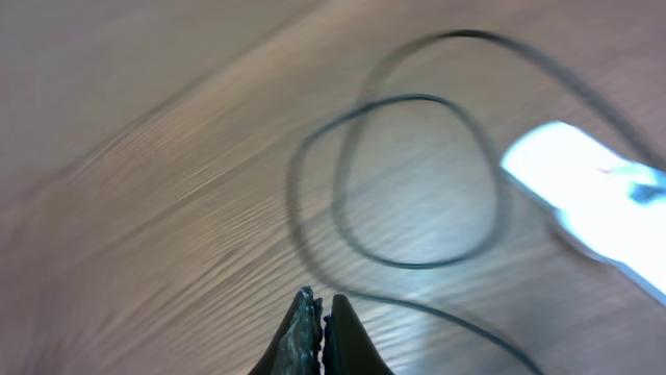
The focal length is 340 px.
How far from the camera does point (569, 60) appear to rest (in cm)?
32.8

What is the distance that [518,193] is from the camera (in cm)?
30.7

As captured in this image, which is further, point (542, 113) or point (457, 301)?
point (542, 113)

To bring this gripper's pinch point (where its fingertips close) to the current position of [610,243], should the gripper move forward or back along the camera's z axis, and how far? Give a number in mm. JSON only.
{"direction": "forward", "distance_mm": 136}

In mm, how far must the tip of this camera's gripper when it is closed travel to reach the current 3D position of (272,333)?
280

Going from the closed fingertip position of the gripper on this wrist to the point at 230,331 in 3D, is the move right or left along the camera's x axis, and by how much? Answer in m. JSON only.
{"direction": "left", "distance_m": 0.106}

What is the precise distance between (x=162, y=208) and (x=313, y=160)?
214mm

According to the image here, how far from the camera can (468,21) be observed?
0.38 m

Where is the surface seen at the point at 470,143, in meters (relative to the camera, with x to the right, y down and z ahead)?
(0.140, -0.043, 0.335)

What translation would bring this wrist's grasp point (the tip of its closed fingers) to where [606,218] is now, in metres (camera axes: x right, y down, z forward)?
(0.193, -0.012, 0.139)

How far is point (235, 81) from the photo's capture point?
1.512 feet

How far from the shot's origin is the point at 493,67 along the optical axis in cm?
35.1

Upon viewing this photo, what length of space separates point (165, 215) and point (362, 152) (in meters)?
0.27

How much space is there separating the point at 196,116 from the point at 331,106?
0.20m

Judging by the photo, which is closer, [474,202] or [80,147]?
[474,202]

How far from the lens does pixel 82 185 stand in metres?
0.50

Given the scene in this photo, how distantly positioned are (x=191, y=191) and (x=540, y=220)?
38.7 cm

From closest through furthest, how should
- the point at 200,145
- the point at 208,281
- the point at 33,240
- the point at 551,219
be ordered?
the point at 551,219 < the point at 208,281 < the point at 200,145 < the point at 33,240

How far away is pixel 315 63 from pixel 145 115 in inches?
10.72

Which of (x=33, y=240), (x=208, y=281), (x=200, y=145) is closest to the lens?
(x=208, y=281)

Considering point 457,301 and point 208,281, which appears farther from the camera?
point 208,281

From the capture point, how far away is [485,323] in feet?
0.94

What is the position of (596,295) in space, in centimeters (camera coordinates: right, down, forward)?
(21.3, 8.7, 26.7)

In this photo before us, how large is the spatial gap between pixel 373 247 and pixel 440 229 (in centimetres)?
6.7

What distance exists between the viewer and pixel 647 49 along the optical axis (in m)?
0.31

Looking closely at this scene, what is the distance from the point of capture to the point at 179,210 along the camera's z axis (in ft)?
1.40

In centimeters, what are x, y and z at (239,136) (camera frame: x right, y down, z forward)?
(-11.5, -6.3, 43.0)
